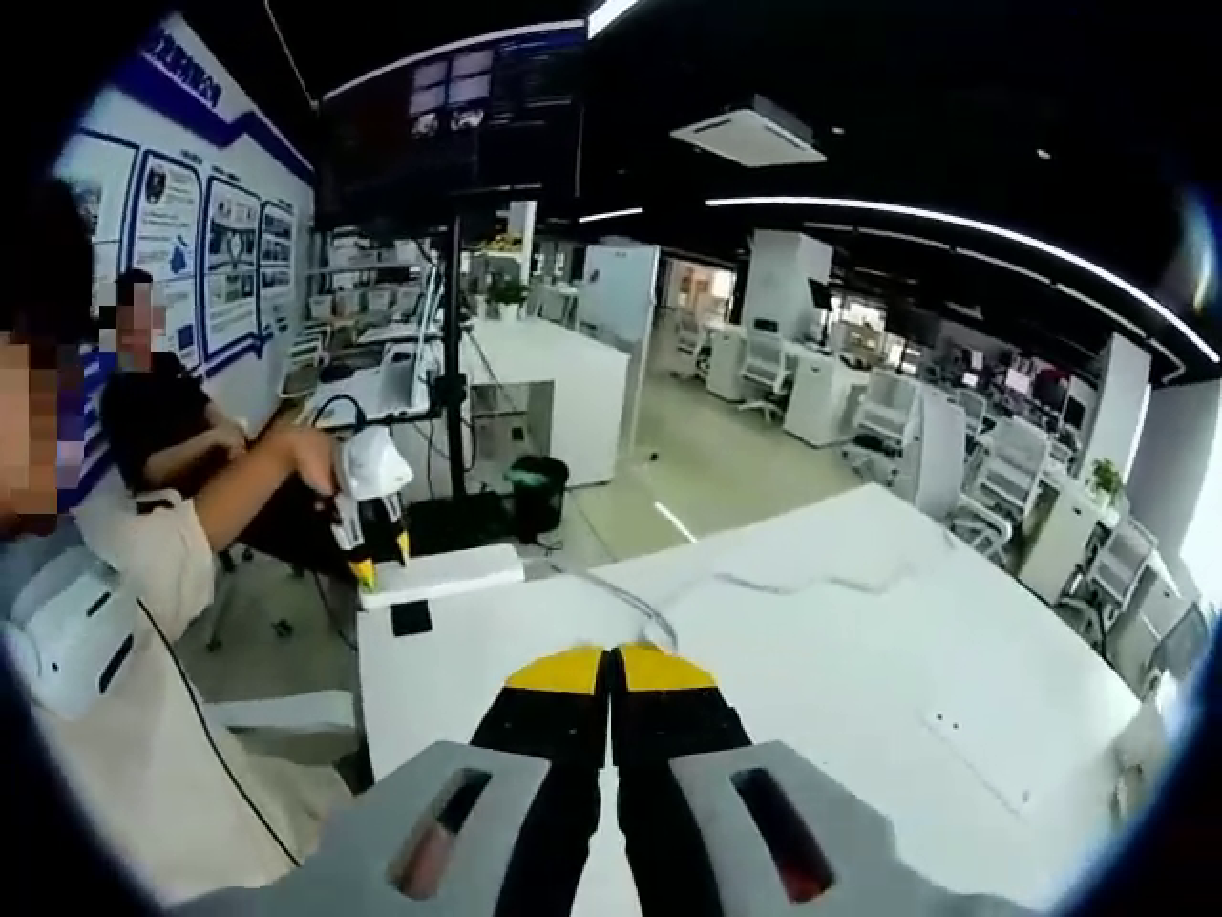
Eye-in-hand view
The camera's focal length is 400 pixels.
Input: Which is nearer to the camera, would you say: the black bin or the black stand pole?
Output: For the black bin versus the black stand pole, closer to the camera is the black stand pole.
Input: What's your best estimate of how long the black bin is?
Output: Tip to tip, the black bin measures about 0.36 metres.
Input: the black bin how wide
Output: The real-world width of the black bin is close to 0.23 metres.
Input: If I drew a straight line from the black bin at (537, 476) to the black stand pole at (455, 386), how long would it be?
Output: The distance separating the black bin at (537, 476) and the black stand pole at (455, 386) is roughly 0.90 metres.
